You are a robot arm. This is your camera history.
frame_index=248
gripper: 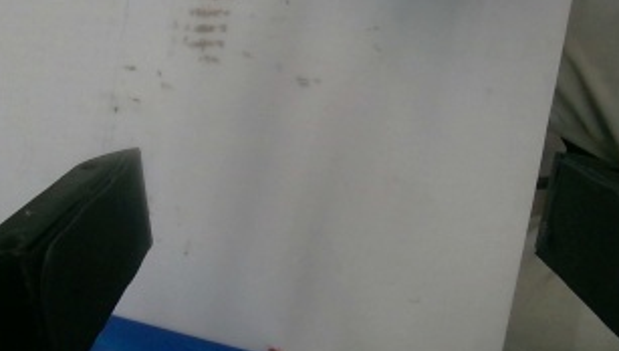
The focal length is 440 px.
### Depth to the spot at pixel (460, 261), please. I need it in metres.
0.29 m

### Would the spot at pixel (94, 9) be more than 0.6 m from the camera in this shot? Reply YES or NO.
NO

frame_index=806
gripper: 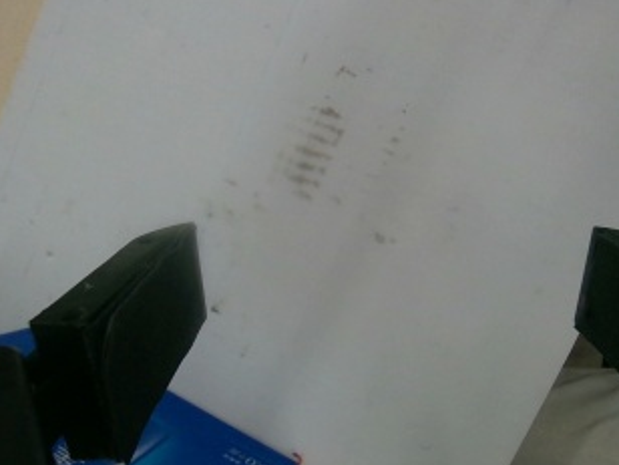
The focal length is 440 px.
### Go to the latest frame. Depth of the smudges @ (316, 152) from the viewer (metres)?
0.34 m

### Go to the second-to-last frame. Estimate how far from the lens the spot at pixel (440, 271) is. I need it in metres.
0.29 m

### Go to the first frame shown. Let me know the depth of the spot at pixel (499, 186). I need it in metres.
0.29 m

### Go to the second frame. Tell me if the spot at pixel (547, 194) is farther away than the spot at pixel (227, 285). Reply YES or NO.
NO

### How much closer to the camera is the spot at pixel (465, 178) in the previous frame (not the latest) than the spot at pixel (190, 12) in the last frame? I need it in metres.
0.07 m

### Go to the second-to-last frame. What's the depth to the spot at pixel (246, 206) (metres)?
0.30 m

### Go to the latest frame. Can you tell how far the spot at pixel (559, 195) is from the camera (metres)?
0.30 m

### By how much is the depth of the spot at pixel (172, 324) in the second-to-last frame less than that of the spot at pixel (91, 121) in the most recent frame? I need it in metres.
0.07 m

